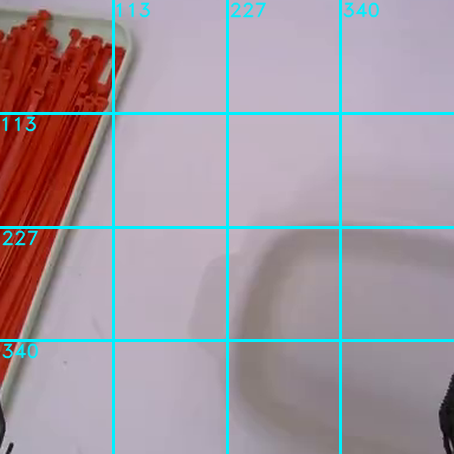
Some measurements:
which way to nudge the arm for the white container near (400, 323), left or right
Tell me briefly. right
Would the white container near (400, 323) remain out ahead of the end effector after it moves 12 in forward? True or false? false
